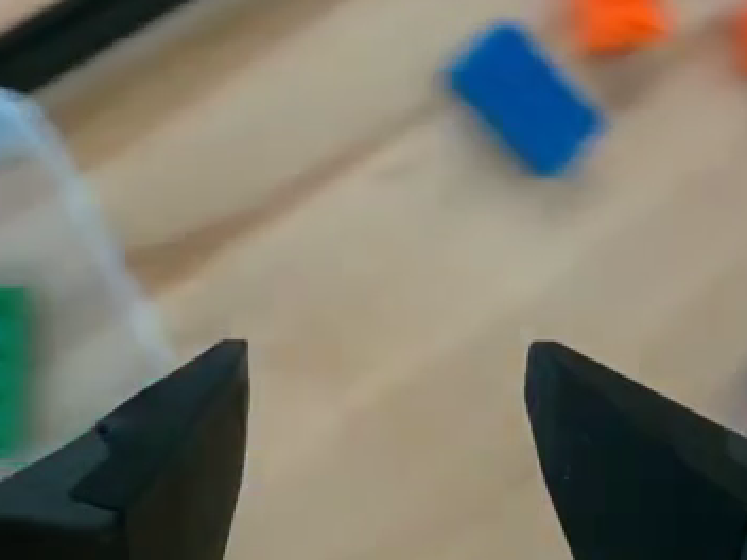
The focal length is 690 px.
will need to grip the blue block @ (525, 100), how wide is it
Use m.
about 0.035 m
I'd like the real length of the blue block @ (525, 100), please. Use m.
about 0.063 m
